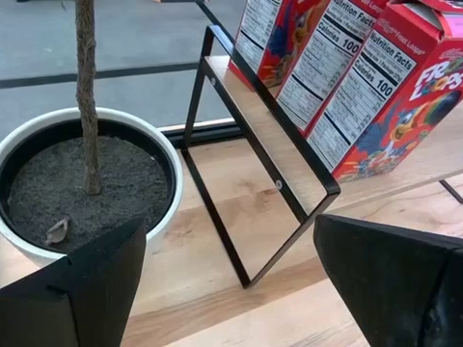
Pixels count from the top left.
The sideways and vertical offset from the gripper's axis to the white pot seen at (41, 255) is 10 centimetres to the left and 5 centimetres down.
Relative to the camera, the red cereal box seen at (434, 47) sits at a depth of 15 centimetres.
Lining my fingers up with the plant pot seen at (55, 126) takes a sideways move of 13 centimetres to the left.
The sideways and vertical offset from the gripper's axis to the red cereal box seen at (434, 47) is 11 centimetres to the right and 6 centimetres up.
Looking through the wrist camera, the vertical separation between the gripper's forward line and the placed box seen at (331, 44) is 7 centimetres up.
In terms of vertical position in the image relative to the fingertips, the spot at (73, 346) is further down.
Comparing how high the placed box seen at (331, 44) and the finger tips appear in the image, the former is higher.
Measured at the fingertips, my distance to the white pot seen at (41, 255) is 12 centimetres.
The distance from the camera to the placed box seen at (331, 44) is 20 centimetres.
